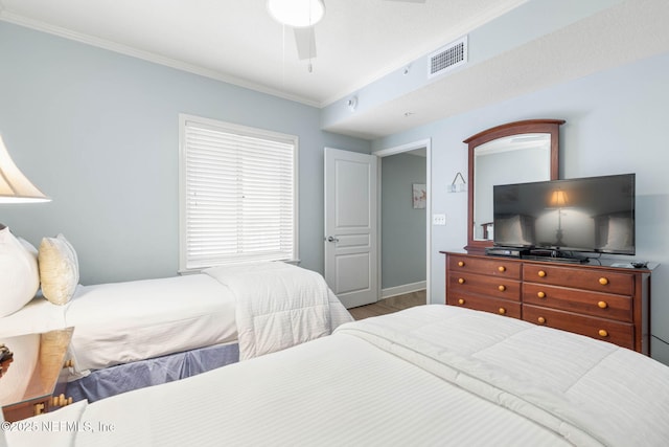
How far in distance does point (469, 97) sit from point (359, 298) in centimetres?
278

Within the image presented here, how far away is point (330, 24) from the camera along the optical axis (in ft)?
7.50

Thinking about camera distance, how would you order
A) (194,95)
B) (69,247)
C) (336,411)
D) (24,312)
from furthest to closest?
(194,95) > (69,247) > (24,312) > (336,411)

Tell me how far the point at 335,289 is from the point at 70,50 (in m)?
3.50

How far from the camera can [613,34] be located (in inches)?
73.7

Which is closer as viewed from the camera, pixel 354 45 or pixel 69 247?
pixel 69 247

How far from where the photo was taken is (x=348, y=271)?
4.13 meters

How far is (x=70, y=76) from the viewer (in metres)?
2.53

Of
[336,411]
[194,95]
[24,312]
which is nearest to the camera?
[336,411]

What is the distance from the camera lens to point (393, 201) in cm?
488

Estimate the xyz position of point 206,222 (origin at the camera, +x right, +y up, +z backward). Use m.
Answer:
(-1.35, 0.01, -3.21)

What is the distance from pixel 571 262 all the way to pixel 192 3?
322 centimetres

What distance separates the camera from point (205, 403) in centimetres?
82

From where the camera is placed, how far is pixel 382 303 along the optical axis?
176 inches

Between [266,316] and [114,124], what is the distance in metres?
2.19

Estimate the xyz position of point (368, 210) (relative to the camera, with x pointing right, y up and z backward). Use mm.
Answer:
(482, 178, -4332)

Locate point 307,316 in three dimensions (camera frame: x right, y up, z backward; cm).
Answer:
(-21, -72, -235)

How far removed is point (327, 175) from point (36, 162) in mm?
2716

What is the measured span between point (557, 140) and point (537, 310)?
1414 millimetres

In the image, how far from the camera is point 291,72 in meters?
3.11

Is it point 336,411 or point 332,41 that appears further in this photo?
point 332,41

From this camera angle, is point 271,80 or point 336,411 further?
point 271,80

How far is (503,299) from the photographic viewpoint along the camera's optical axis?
8.25ft
